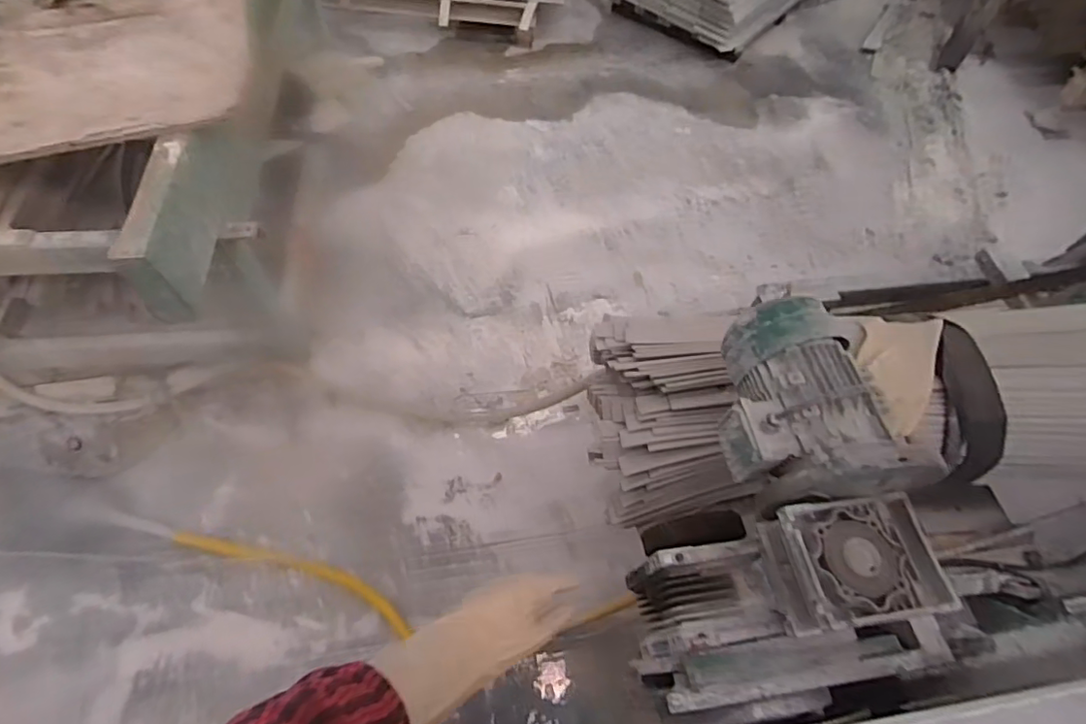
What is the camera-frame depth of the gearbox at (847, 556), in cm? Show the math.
Edges: (768, 580), (937, 560)
True span across the line of sight ≈ 18.4 cm
Span in the image = √((937 - 768)² + (580 - 560)²) = 170 px
Focal length ≈ 550 px
Depth = focal length · true span / span in the image = 550 · 18.4 / 170 = 59.5 cm
